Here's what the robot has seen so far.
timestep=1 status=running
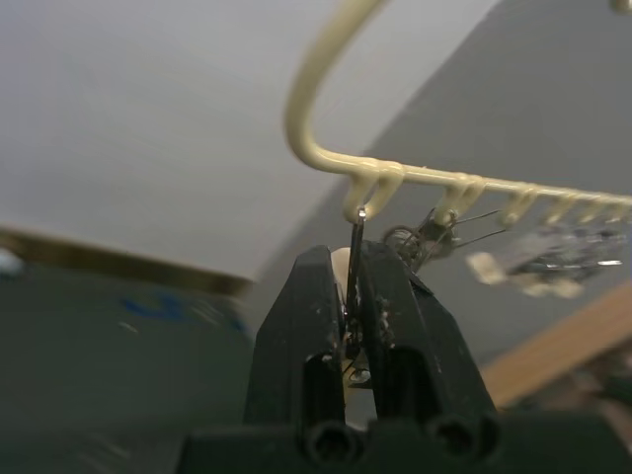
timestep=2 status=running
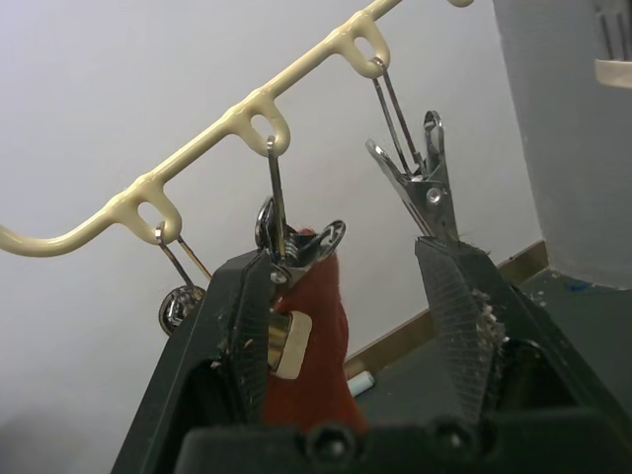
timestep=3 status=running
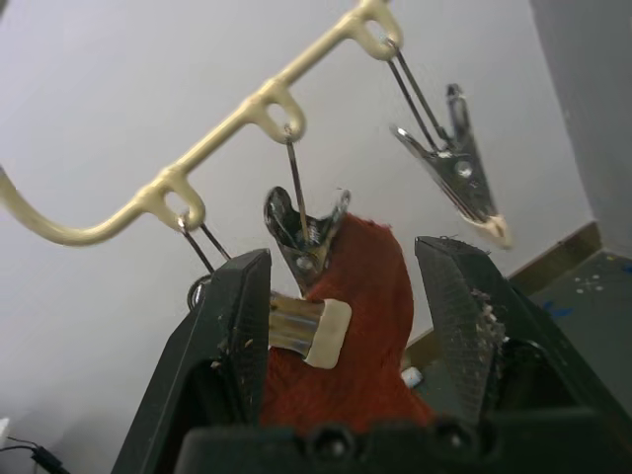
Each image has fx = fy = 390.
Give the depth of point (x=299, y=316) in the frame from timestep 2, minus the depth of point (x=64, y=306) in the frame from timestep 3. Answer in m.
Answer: -0.679 meters
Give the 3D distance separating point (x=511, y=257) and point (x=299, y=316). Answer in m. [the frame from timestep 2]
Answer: 1.073 meters
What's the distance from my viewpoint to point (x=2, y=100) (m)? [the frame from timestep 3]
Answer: 0.670 meters
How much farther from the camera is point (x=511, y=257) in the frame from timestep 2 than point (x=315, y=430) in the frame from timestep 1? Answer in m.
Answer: 1.004 meters
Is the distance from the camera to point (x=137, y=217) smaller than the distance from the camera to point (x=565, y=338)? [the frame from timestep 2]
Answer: no
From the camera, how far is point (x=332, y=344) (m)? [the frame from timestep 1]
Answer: 0.066 meters
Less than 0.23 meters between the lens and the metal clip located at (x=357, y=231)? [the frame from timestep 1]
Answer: yes
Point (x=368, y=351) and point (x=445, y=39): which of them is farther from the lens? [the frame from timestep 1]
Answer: point (x=445, y=39)
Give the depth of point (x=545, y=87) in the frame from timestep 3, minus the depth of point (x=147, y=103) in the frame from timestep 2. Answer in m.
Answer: 0.142 meters
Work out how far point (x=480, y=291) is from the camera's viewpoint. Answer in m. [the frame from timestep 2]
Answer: 0.072 meters
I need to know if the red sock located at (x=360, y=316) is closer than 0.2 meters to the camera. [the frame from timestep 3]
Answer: yes
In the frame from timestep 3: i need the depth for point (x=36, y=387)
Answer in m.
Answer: 0.861 meters
